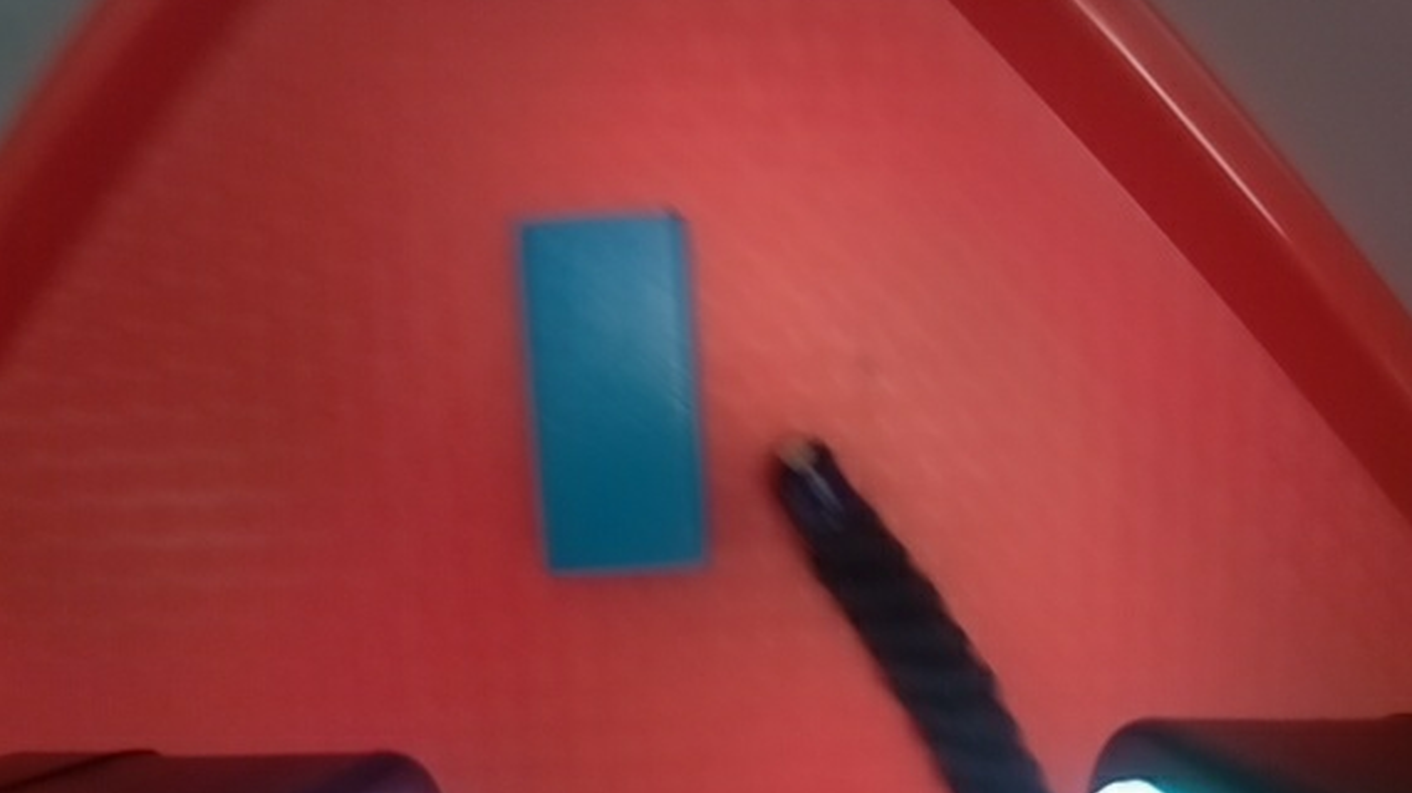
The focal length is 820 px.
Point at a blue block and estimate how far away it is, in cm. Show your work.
Location: (608, 281)
Edges: (602, 219), (627, 570)
Span in the image = sqrt((627 - 602)**2 + (570 - 219)**2) = 352 px
Physical span ~ 7.4 cm
Distance = focal length * physical span / span in the image = 820 * 7.4 / 352 = 17.2 cm
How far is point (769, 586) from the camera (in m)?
0.185
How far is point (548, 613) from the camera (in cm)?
18.3
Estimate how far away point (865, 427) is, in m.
0.183
